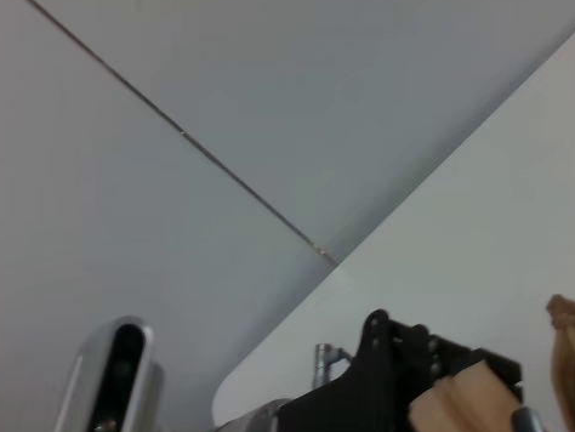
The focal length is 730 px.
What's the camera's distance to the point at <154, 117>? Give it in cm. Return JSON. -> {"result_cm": 69}
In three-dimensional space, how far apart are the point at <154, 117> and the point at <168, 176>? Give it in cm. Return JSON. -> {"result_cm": 6}
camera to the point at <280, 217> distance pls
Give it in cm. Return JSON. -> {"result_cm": 76}
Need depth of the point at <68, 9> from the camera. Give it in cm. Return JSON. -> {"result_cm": 64}
